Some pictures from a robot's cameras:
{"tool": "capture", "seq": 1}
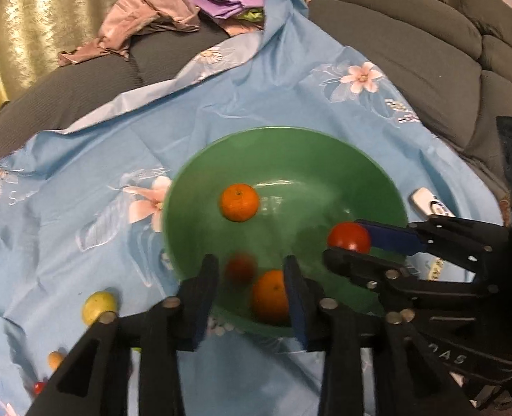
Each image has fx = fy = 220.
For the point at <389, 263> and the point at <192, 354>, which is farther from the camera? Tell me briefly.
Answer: I'd go with the point at <192, 354>.
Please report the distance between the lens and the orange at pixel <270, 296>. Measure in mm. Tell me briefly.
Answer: Close to 160 millimeters.
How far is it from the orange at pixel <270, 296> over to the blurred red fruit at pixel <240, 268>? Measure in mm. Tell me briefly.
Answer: ~56 millimeters
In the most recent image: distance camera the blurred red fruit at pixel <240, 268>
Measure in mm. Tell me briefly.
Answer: 209 millimeters from the camera.
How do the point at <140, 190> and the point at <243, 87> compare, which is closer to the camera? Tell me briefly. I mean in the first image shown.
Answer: The nearer one is the point at <140, 190>.
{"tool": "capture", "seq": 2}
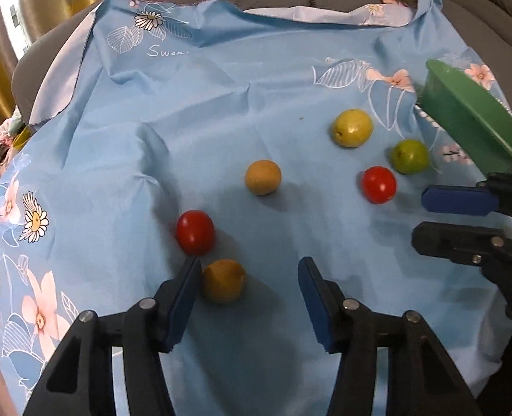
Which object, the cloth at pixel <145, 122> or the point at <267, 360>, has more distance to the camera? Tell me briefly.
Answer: The cloth at pixel <145, 122> sits farther back.
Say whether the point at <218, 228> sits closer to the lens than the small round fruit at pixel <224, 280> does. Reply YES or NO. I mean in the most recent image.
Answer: NO
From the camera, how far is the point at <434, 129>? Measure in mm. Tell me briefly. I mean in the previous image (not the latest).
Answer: Estimated at 447 millimeters.
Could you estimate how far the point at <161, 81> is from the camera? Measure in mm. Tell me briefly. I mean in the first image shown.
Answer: I'd say 392 millimeters.
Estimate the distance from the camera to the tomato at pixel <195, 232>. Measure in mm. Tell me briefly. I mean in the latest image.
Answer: The tomato at pixel <195, 232> sits about 132 millimeters away.
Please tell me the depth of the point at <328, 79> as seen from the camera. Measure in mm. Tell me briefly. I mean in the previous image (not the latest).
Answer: Looks like 489 millimeters.
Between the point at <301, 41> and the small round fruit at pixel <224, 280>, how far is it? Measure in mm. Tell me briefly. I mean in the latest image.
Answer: Roughly 440 millimeters.
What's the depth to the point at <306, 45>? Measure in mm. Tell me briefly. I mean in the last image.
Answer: I'd say 322 millimeters.
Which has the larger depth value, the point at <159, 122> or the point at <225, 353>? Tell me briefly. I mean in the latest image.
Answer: The point at <159, 122> is the farther one.
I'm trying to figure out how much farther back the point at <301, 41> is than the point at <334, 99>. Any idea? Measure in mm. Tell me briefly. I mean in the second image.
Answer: The point at <301, 41> is farther by 114 millimeters.
